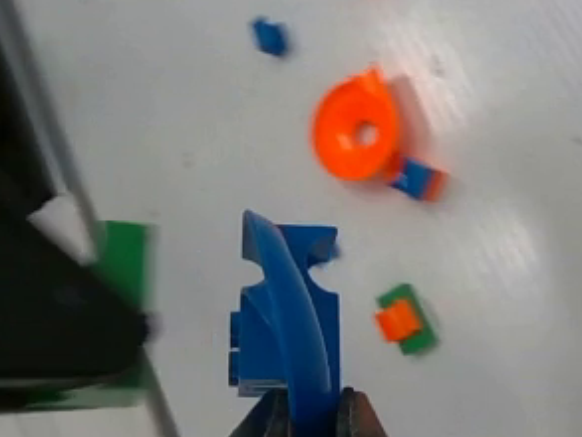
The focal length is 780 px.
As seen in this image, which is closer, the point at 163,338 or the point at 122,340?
the point at 122,340

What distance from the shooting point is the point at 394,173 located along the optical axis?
1.217 feet

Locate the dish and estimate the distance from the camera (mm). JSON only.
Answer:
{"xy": [362, 130], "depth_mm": 380}

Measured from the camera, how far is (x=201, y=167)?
45.7 centimetres

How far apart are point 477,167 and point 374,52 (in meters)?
0.080

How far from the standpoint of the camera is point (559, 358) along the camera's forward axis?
33.3 cm

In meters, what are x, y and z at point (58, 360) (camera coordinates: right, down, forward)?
(-0.038, 0.024, 0.129)

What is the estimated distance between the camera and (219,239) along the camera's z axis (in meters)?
0.448

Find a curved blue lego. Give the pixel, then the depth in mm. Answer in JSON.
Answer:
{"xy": [289, 324], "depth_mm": 140}

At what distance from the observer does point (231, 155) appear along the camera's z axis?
444 mm

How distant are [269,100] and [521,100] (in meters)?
0.140

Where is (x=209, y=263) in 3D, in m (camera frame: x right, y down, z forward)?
(-0.046, 0.026, 0.451)

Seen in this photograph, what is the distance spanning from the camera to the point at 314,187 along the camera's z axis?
0.411 m

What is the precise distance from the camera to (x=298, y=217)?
1.365 feet

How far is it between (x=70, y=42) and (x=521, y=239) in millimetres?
324

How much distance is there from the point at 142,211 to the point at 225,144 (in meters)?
0.075

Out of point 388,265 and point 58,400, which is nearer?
point 58,400

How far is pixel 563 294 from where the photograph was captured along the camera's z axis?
0.333 m

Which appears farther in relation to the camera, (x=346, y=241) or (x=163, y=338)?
(x=163, y=338)
